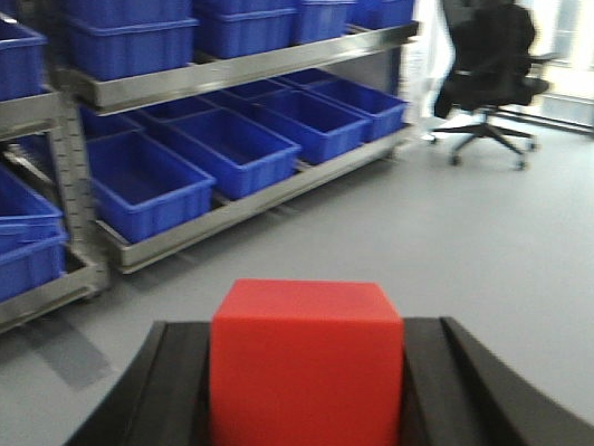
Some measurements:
Input: I want the depth gap: how far behind point (323, 424) is point (295, 228) (cm)? Answer in JSON.
Output: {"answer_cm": 214}
Input: Depth reading at point (11, 40) (cm)? Answer in JSON.
Output: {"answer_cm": 173}
Input: Point to the red cube, then give the depth in cm. Answer in JSON.
Output: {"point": [307, 387], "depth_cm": 9}
